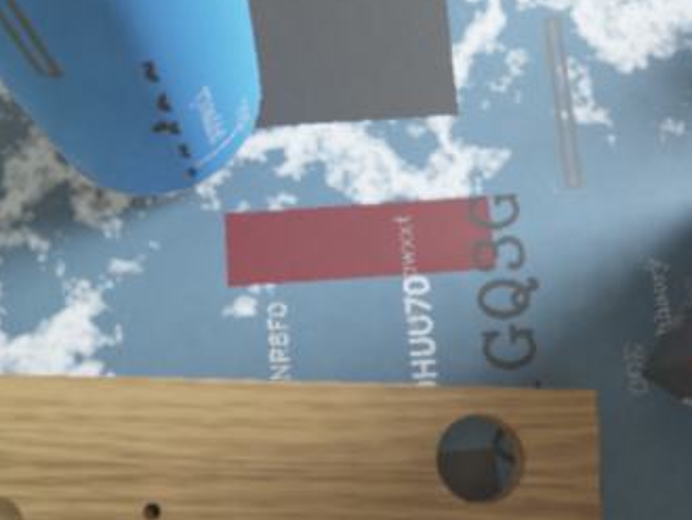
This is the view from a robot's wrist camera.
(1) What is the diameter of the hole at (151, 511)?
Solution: approx. 0.5 cm
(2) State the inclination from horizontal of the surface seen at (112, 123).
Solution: approx. 90 degrees
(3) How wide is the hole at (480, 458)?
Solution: approx. 2.4 cm
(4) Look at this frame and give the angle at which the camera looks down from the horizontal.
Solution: approx. 74 degrees
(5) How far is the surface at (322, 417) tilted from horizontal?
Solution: approx. 0 degrees
